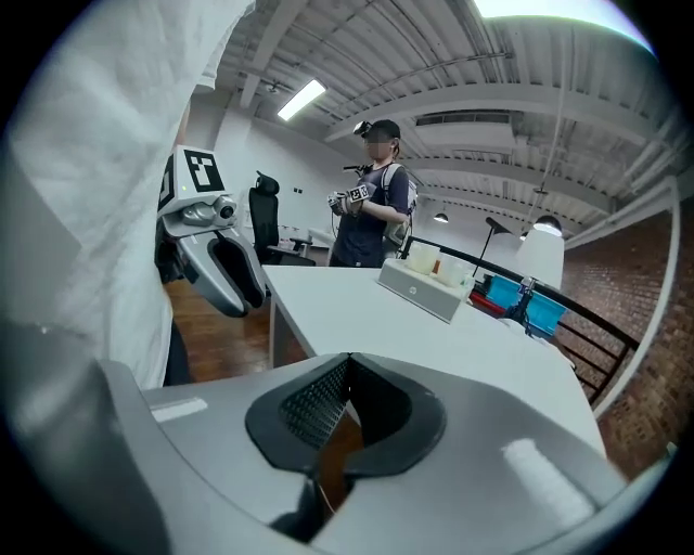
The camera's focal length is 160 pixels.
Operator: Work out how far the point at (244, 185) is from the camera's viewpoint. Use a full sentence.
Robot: Measured from the camera, the point at (244, 185) is 2.74 meters away.
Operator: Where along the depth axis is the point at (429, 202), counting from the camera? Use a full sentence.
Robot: The picture puts the point at (429, 202) at a depth of 5.19 meters.
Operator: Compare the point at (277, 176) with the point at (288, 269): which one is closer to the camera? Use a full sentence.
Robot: Depth-wise, of the point at (277, 176) and the point at (288, 269), the nearer is the point at (288, 269).
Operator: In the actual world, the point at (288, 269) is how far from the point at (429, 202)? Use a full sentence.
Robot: The straight-line distance between the point at (288, 269) and the point at (429, 202) is 6.18 meters.
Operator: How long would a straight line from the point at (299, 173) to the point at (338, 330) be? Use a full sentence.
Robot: The vector from the point at (299, 173) to the point at (338, 330) has a length of 3.99 meters.
